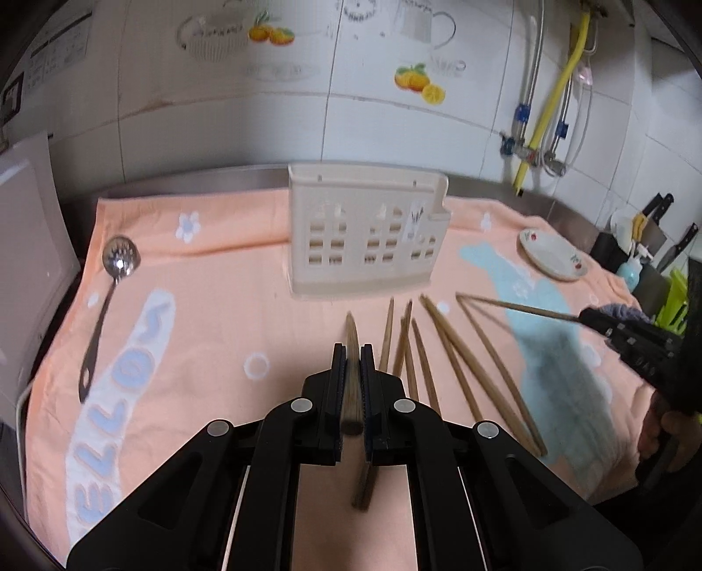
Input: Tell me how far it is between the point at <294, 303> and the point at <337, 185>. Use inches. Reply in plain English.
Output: Going straight from the point at <294, 303> to the point at <337, 185> covers 5.6 inches.
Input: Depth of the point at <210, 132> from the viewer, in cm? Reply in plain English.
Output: The point at <210, 132> sits 30.3 centimeters from the camera.
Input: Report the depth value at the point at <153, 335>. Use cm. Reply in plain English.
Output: The point at <153, 335> appears at a camera distance of 23.2 centimeters.
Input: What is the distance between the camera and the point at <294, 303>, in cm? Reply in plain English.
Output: The estimated depth of the point at <294, 303> from the camera is 30.3 centimeters.
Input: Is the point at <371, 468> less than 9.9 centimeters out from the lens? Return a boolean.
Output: false
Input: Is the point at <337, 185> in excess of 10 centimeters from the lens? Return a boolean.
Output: true
